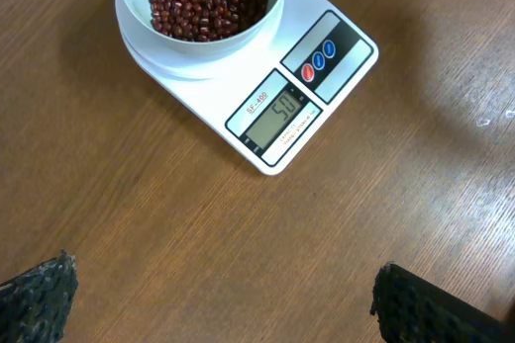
Along the line the hand is pointing, how far ahead of the fingertips does the scale at pixel <265, 92> lie?
8.1 inches along the approach axis.
The scale at pixel <265, 92> is the target. How far do I shift sideways and vertically to align?
Move 1.2 inches to the right and 0.3 inches up to align with the scale at pixel <265, 92>.
